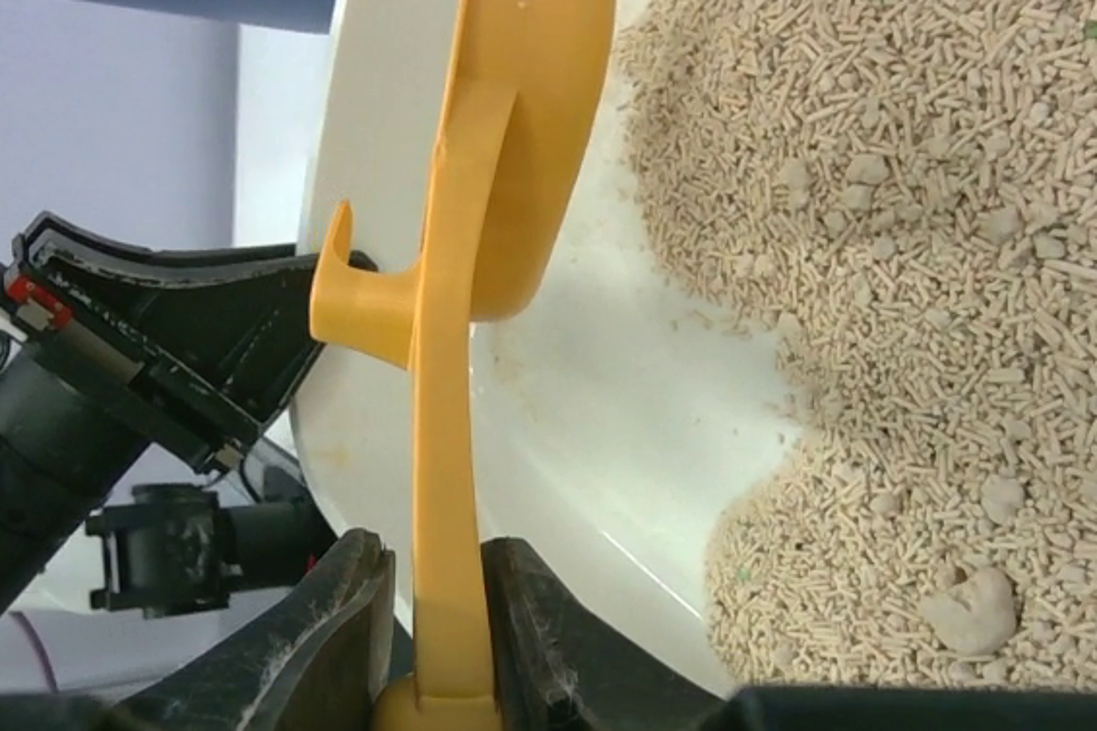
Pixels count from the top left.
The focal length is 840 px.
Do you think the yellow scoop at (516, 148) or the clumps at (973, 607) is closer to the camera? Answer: The yellow scoop is closer to the camera.
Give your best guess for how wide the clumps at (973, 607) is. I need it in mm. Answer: Approximately 22 mm.
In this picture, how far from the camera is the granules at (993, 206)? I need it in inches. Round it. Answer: 8 in or so.
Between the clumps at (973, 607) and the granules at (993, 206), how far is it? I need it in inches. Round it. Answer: That's roughly 4 in.
